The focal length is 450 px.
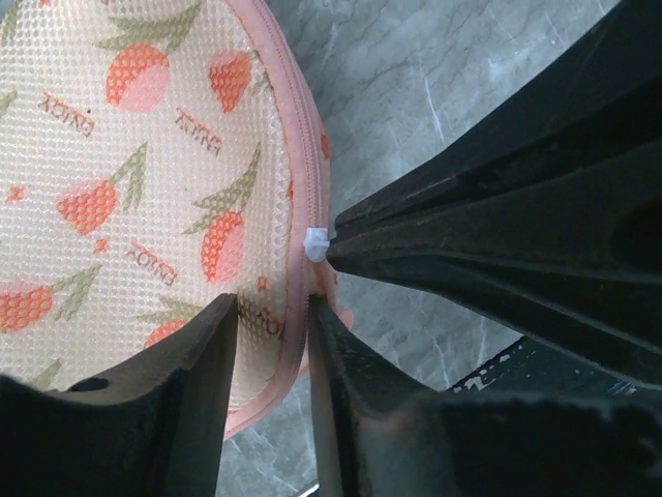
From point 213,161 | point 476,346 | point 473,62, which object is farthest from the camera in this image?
point 476,346

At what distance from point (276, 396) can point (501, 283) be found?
82 millimetres

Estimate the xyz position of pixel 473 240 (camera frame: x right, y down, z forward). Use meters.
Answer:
(0.024, -0.001, 0.078)

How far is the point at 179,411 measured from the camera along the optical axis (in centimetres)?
6.8

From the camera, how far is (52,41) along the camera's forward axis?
0.15m

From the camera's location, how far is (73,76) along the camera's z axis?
151mm

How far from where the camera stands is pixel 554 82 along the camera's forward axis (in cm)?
7.2

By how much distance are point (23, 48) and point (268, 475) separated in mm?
243

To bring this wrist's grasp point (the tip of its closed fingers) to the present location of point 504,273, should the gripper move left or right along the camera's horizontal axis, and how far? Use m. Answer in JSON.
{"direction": "right", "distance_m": 0.054}

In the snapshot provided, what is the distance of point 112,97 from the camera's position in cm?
15.3

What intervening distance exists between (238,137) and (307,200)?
0.04 meters

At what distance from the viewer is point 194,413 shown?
0.08 meters

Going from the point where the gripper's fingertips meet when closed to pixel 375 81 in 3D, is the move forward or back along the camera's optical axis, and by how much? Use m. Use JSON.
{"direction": "forward", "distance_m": 0.069}

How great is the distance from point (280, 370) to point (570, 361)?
0.668 feet

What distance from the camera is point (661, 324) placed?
3.19 inches

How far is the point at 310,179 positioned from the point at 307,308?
0.04 metres

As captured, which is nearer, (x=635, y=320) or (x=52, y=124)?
(x=635, y=320)

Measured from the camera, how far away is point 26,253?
0.15 metres

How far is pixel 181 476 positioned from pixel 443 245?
0.06 meters

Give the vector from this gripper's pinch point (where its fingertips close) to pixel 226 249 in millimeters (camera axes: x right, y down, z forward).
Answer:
(-17, -18, 4)

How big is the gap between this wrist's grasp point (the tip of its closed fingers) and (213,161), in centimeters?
5.3

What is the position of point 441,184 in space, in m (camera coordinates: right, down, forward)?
(0.021, -0.012, 0.089)

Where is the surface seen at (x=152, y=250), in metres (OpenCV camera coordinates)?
(-0.066, 0.001, 0.159)

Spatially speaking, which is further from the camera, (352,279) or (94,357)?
(352,279)

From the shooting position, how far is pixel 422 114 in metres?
0.22

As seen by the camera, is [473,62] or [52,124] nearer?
[52,124]

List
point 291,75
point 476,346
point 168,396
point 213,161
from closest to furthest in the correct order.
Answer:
point 168,396, point 291,75, point 213,161, point 476,346
